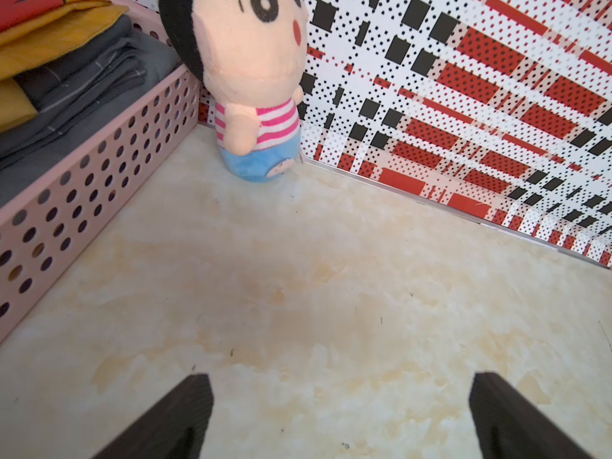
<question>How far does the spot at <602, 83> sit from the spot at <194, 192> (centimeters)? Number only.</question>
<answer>44.0</answer>
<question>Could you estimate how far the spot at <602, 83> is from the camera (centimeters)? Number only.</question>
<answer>28.2</answer>
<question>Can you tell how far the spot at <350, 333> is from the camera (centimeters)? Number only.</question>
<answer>25.5</answer>
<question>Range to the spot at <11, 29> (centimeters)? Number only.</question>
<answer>19.5</answer>
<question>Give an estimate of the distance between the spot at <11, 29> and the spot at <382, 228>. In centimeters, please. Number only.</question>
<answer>32.2</answer>
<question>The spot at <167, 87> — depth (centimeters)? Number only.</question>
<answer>23.9</answer>
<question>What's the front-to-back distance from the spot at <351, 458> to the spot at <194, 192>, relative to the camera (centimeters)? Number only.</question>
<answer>8.6</answer>
